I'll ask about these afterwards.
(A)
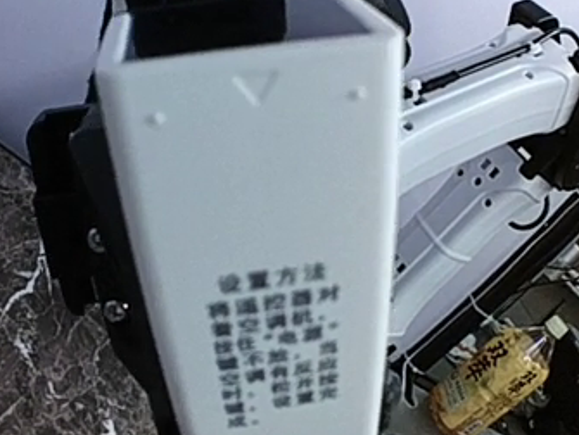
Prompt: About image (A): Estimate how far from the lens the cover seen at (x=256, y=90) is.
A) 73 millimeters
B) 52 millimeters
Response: B) 52 millimeters

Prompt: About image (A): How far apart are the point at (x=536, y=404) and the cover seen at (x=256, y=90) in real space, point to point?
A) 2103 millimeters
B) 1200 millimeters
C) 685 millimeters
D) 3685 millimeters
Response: D) 3685 millimeters

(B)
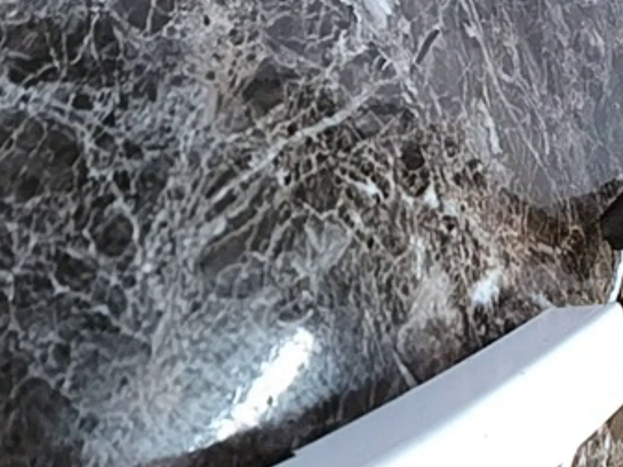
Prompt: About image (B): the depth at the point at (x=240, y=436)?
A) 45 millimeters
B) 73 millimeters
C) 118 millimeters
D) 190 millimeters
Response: C) 118 millimeters

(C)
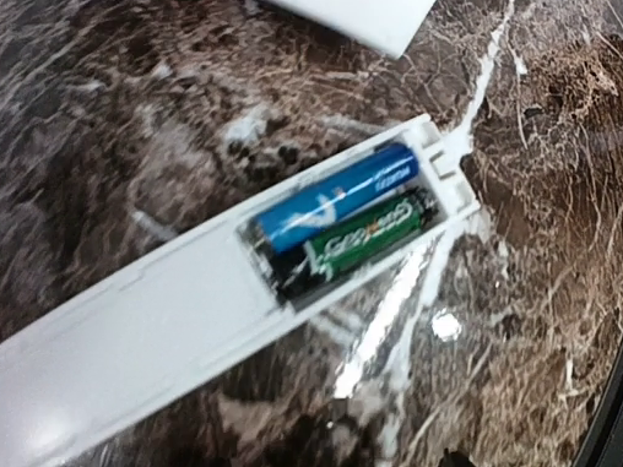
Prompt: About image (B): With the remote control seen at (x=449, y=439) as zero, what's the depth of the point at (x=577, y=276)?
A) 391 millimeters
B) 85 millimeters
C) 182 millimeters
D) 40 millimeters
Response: B) 85 millimeters

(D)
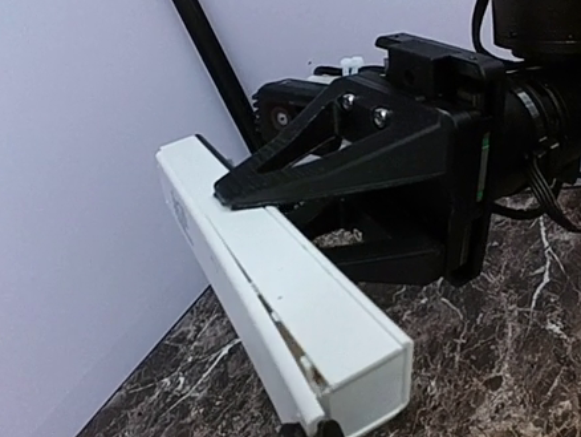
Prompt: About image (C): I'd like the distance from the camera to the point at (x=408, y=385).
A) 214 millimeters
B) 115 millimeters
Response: B) 115 millimeters

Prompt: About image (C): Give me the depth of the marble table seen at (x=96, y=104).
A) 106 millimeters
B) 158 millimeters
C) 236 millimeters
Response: A) 106 millimeters

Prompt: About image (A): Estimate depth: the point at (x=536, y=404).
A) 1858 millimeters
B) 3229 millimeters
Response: B) 3229 millimeters

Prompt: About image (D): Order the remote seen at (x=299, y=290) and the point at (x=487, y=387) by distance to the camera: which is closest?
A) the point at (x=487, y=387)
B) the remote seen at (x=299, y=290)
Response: B) the remote seen at (x=299, y=290)

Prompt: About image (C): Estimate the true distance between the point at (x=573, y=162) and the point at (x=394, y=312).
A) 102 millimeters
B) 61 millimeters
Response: A) 102 millimeters

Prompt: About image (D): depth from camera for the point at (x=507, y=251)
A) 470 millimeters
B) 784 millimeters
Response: A) 470 millimeters

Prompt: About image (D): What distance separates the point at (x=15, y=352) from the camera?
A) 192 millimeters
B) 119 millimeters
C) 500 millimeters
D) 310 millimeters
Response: C) 500 millimeters

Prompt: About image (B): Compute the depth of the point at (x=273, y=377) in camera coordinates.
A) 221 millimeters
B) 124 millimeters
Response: B) 124 millimeters

